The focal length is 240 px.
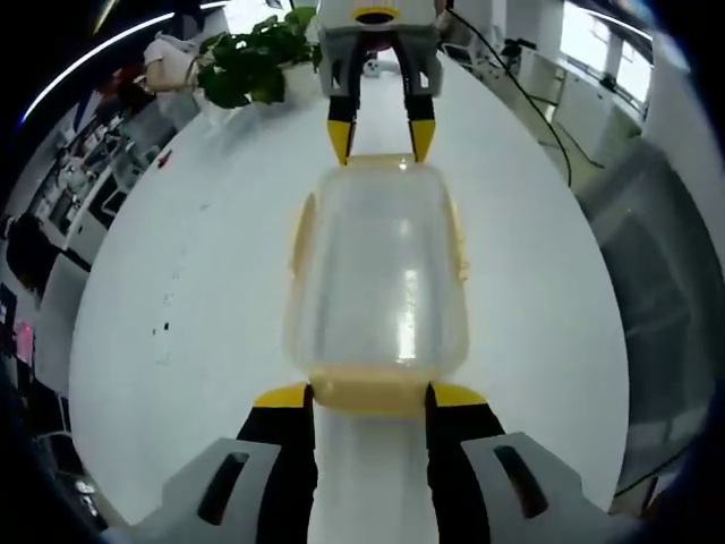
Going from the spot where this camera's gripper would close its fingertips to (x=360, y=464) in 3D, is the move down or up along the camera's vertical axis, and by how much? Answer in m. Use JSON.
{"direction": "down", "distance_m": 0.108}

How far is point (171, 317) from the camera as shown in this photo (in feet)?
0.778

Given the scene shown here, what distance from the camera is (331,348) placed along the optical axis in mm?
191

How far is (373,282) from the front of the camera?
0.715 feet

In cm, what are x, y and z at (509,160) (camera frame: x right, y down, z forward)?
(22.2, -17.6, 30.4)

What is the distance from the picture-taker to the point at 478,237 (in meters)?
0.243

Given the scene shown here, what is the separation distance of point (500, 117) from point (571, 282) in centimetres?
38.7

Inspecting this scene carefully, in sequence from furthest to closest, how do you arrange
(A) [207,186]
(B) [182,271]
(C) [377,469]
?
(A) [207,186] > (B) [182,271] > (C) [377,469]

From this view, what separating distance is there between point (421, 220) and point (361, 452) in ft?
0.744

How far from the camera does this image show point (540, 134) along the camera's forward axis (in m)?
1.752

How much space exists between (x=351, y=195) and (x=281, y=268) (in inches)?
4.47

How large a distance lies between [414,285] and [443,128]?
31.4 cm

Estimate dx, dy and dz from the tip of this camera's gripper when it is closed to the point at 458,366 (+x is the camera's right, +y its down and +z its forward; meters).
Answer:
(0.079, 0.030, 0.060)

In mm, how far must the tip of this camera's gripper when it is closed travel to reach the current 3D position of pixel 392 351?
65

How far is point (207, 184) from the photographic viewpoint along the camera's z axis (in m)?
0.367

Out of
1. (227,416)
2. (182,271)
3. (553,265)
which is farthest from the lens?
(182,271)

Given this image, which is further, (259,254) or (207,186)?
(207,186)

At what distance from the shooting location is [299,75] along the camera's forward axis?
396 mm

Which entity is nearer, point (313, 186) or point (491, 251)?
point (491, 251)

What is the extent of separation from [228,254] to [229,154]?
0.294m

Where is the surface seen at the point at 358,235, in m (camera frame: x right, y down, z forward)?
(-0.011, -0.038, 0.245)

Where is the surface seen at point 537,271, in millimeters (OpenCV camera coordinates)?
(183, -1, 215)

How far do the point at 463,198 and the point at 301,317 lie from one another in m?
0.230

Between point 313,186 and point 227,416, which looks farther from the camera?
point 313,186

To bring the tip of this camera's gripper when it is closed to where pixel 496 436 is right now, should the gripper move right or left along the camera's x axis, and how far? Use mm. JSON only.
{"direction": "right", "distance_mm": 44}

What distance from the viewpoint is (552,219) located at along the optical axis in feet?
0.801

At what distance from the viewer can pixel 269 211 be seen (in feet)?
0.977
